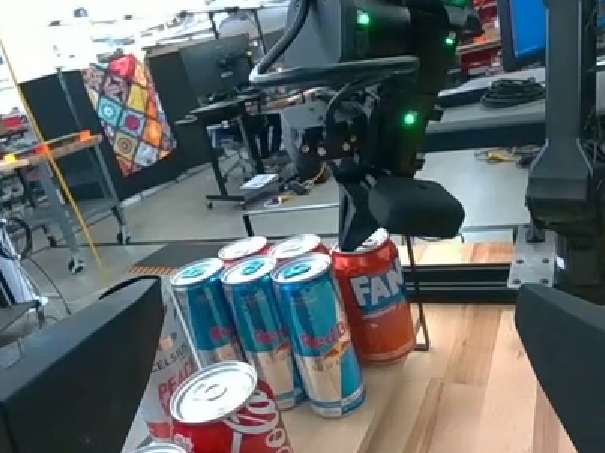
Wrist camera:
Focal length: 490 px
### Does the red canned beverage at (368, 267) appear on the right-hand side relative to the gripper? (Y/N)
Y

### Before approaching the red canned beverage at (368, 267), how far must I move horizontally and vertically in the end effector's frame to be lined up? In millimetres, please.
52 mm to the right; 134 mm down

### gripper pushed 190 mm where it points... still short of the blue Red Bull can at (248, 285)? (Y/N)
Y

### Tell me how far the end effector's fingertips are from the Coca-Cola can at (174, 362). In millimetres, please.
314 mm

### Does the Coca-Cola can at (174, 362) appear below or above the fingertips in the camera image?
below

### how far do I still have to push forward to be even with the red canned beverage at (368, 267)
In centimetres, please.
29.4 cm

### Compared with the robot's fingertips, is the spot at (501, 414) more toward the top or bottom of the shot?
bottom

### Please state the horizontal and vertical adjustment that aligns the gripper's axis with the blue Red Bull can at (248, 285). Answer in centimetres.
5.2 cm to the left; 13.6 cm down

